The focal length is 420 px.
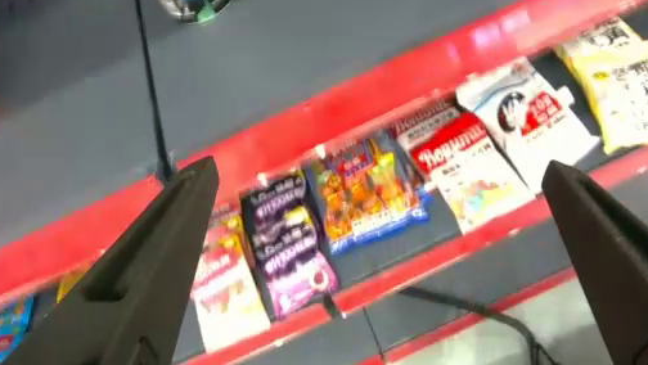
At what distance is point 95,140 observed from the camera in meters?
0.342

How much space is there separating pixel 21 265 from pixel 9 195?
55mm

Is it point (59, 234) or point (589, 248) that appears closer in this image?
point (589, 248)

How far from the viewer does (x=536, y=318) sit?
3.190 ft

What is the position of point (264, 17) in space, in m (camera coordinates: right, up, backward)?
(-0.049, 0.136, -0.355)

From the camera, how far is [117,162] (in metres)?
0.320

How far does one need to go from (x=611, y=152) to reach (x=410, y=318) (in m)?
0.561

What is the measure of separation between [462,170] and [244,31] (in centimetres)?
41.7

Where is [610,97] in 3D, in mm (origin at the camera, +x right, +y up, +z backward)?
(456, 136, -637)

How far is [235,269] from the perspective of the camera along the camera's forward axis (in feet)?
2.222

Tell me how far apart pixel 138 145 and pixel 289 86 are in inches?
4.81

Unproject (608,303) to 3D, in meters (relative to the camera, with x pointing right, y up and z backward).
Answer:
(0.066, -0.028, -0.092)

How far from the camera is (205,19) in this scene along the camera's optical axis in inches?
14.90

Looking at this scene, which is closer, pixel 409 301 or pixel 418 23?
pixel 418 23

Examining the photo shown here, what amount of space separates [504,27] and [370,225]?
0.394 meters

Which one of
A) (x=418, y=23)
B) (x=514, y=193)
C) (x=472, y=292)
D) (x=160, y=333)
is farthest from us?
(x=472, y=292)

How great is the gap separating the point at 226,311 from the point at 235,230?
0.436ft

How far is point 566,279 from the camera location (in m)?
0.934

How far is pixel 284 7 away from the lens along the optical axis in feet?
1.160

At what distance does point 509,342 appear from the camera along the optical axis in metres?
0.960

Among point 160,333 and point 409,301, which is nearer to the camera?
point 160,333

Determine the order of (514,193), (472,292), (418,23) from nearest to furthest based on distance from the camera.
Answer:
(418,23), (514,193), (472,292)

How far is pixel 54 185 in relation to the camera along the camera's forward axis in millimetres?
330
